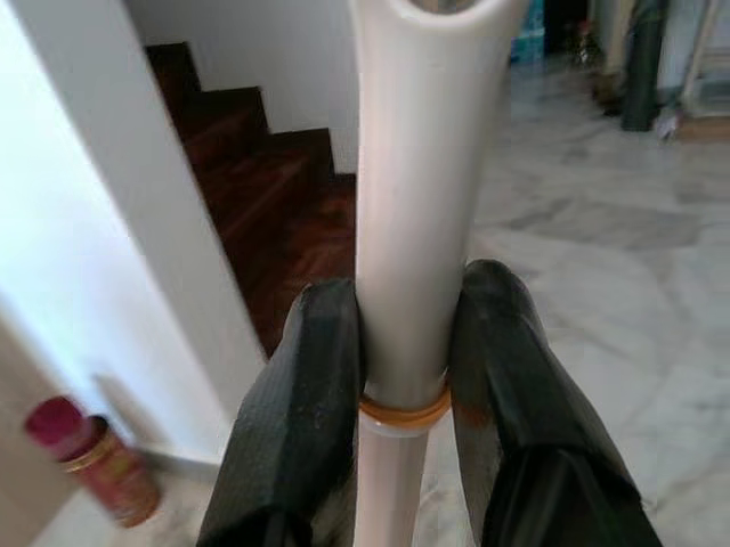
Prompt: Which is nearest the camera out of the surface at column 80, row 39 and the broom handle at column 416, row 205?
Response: broom handle at column 416, row 205

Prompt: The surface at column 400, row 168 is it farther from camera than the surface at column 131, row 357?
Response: no

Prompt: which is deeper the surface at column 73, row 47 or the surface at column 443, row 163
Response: surface at column 73, row 47

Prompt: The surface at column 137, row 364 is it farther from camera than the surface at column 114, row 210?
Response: yes

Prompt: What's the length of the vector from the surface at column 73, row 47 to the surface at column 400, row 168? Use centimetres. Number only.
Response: 57.0

